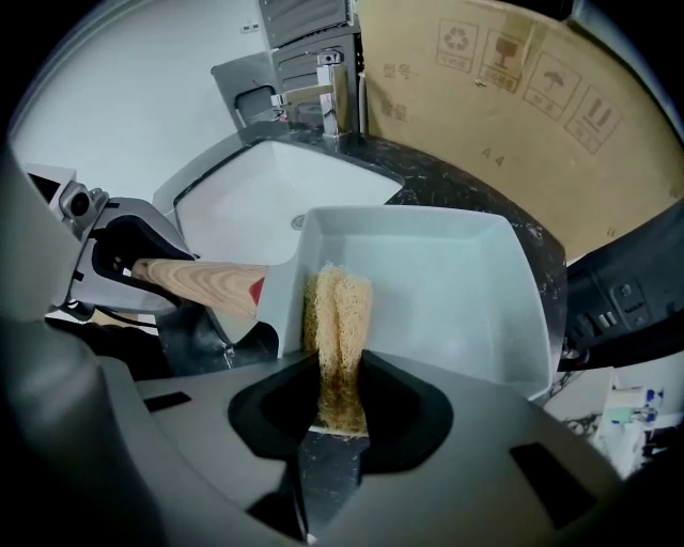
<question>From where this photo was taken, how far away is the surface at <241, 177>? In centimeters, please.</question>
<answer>35.6</answer>
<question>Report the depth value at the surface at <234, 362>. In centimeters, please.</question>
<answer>12.0</answer>
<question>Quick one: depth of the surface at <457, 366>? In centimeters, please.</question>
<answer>10.5</answer>
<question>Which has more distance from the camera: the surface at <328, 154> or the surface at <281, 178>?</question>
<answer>surface at <281, 178></answer>
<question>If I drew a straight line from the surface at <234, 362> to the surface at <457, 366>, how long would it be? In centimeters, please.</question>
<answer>19.5</answer>
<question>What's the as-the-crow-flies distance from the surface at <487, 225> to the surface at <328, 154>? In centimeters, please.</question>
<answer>29.7</answer>
